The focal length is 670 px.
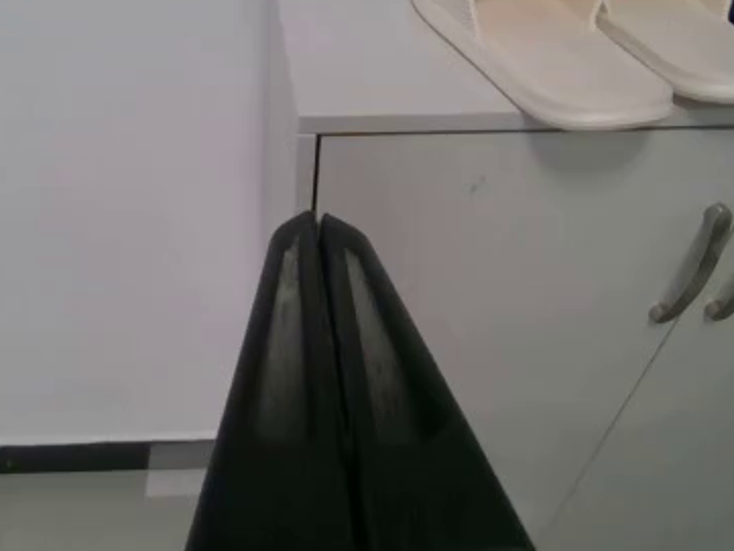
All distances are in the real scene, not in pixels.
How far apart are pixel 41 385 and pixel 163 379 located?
0.143m

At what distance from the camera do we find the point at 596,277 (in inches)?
16.13

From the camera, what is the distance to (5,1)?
0.466 metres

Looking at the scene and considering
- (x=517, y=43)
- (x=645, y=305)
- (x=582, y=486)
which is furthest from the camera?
(x=582, y=486)

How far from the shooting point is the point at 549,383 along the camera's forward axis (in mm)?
473

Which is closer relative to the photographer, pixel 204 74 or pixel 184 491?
pixel 204 74

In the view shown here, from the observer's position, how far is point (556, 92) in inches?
11.60

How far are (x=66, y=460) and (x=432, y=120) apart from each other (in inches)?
28.94

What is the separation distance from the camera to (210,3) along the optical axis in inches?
19.68

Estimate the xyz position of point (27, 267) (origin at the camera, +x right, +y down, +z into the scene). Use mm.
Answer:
(-337, -8, 619)

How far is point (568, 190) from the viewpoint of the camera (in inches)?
14.02

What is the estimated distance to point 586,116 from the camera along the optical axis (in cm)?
29.3

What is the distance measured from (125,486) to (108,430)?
0.300ft

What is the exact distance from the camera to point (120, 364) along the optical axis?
0.730 meters

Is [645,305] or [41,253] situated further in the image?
[41,253]

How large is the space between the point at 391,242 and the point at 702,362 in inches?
9.81

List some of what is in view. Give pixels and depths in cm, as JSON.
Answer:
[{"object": "cabinet", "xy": [509, 297], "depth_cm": 40.7}, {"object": "cream slippers", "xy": [600, 23], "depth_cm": 35.0}]

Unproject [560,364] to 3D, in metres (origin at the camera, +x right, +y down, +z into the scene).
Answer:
(0.125, 0.058, 0.462)
